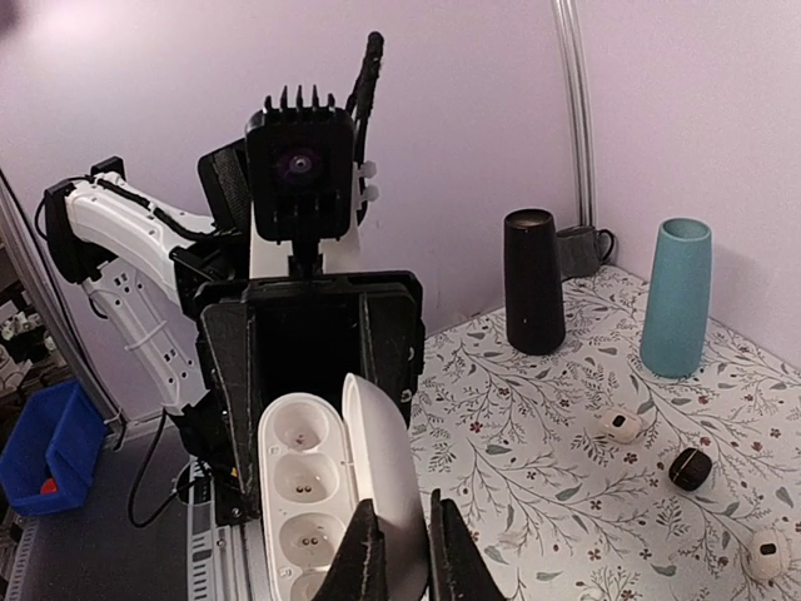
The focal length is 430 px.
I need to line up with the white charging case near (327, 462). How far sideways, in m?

0.021m left

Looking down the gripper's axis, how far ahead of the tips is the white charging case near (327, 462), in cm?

1.4cm

